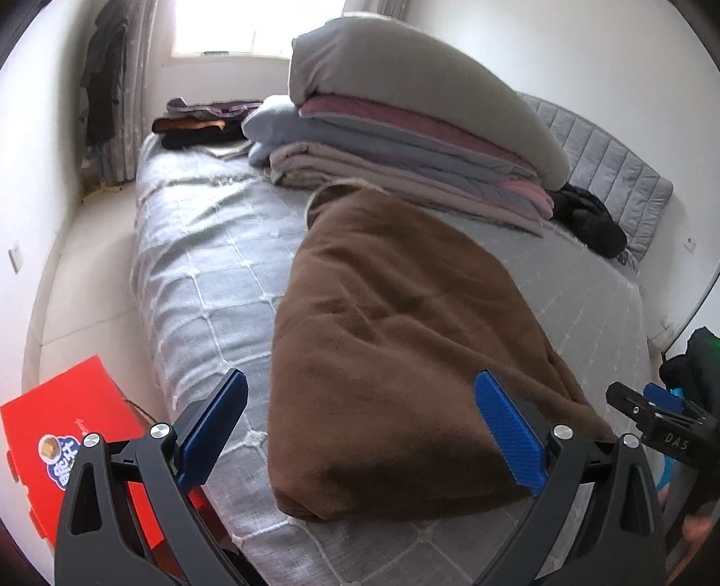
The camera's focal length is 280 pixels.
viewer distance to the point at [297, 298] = 21.3 cm.
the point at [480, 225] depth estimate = 70.0 cm.
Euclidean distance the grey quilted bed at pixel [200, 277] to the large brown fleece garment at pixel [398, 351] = 25.1 cm.
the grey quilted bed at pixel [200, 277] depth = 30.1 cm.
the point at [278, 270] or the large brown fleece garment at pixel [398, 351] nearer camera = The large brown fleece garment at pixel [398, 351].
